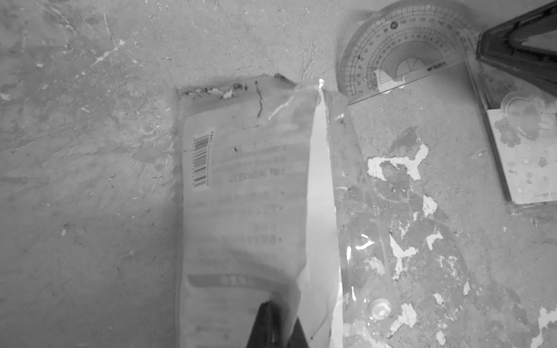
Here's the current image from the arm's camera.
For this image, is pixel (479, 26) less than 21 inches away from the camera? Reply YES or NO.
YES

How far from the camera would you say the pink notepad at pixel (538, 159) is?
8.3 inches

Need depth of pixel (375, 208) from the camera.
6.5 inches

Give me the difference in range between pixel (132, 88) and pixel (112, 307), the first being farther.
1.2 inches

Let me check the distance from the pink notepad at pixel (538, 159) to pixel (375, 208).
6.8 inches

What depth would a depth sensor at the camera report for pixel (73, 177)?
4.8 inches

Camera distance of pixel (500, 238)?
7.4 inches

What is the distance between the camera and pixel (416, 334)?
5.8 inches

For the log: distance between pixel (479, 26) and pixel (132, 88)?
13.2 inches

